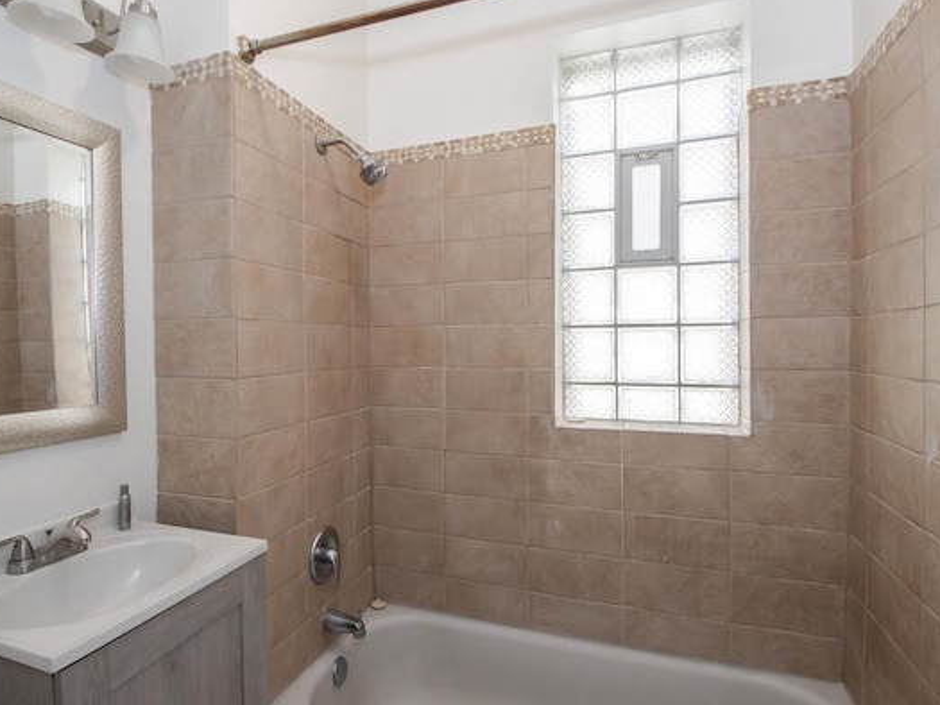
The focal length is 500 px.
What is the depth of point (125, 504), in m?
1.275
